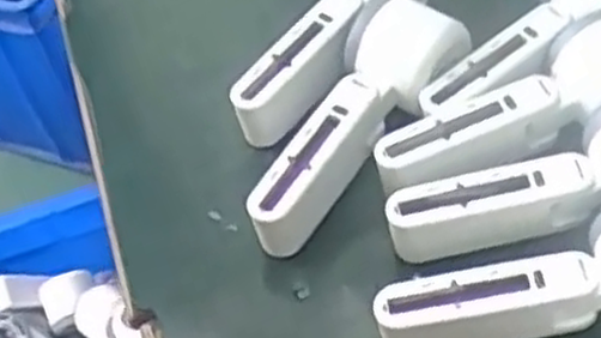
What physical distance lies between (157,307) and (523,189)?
196 mm

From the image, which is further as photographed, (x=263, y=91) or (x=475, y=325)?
(x=263, y=91)

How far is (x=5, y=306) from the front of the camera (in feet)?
3.279

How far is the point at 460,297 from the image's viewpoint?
0.413 m

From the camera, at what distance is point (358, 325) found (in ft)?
1.494

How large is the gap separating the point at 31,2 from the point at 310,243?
911mm

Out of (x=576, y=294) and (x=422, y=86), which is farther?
(x=422, y=86)

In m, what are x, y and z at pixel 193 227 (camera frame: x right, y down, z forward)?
(-0.059, 0.032, 0.513)

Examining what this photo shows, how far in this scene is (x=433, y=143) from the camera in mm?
470

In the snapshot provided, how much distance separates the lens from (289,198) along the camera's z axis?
1.493 feet

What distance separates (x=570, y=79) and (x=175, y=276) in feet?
0.782

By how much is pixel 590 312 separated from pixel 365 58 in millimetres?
184

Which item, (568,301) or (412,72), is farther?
(412,72)

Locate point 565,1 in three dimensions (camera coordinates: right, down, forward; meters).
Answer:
(0.151, -0.095, 0.512)

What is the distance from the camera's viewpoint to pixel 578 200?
446mm

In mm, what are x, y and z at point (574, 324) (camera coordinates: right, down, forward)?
(131, 74, 427)

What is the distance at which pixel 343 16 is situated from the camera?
54.6 cm

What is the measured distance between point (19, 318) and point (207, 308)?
23.24 inches

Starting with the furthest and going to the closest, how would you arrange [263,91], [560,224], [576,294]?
[263,91] → [560,224] → [576,294]

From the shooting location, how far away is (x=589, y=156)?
45.0cm

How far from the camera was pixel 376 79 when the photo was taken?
1.632 ft

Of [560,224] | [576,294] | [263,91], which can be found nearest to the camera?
[576,294]

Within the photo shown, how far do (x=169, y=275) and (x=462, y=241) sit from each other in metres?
0.157
